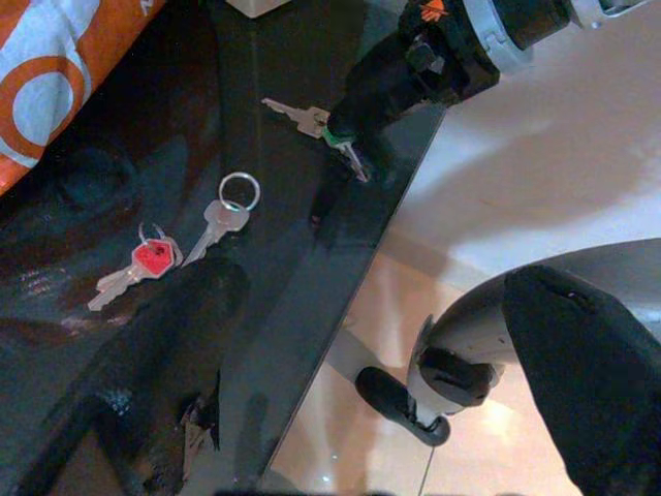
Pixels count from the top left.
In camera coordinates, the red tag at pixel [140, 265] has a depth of 221 mm.
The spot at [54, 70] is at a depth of 226 mm.
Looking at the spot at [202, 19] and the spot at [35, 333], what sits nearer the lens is the spot at [35, 333].
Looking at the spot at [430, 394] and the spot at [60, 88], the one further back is the spot at [430, 394].
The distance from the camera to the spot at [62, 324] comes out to 209 mm.
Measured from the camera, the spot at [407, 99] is 225 mm away.
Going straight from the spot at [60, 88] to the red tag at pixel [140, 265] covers 111 mm.
